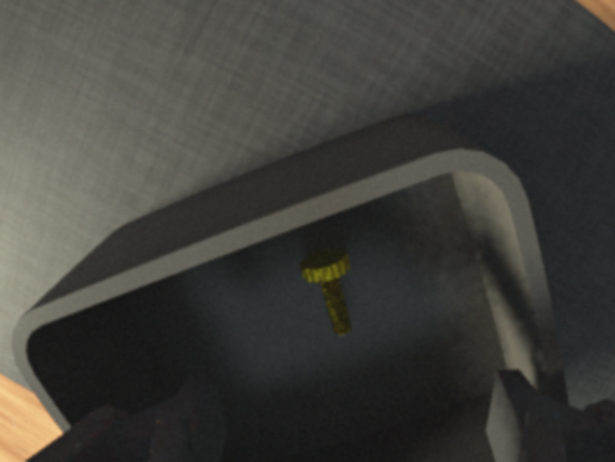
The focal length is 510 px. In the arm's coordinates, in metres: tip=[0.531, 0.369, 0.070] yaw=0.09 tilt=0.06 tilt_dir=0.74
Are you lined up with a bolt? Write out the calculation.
Bolt: pixel (329, 273)
Spot straight below the gripper: (348, 318)
Error right in the image ≈ -0.005 m
Error up in the image ≈ 0.022 m
Image right, in the arm's axes = (cos(yaw), sin(yaw)) = (cos(0.09), sin(0.09)) = (0.996, 0.090)
Image up, in the arm's axes = (-sin(yaw), cos(yaw)) = (-0.090, 0.996)
Move = error right × image right + error up × image up = -0.005 × (0.996, 0.090) + 0.022 × (-0.090, 0.996) = (-0.007, 0.021) m
Goal = tip + move = (0.531, 0.369) + (-0.007, 0.021) = (0.524, 0.390) m
Length of the move = √((-0.007)² + 0.021²) = 0.022 m
Lined up (within 0.02 m)? 0.022 ≥ 0.02, so no
